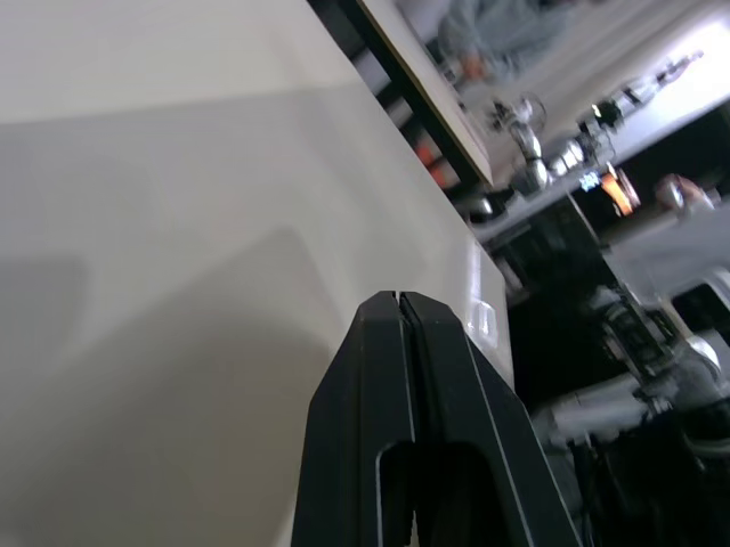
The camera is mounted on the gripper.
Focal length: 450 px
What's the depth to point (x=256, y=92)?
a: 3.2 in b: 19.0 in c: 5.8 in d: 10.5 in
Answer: d
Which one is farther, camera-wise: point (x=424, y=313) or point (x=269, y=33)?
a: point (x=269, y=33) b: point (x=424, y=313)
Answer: a
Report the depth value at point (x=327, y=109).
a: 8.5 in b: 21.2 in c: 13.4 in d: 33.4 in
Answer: c
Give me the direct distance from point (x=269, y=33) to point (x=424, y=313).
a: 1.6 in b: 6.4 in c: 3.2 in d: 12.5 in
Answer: d
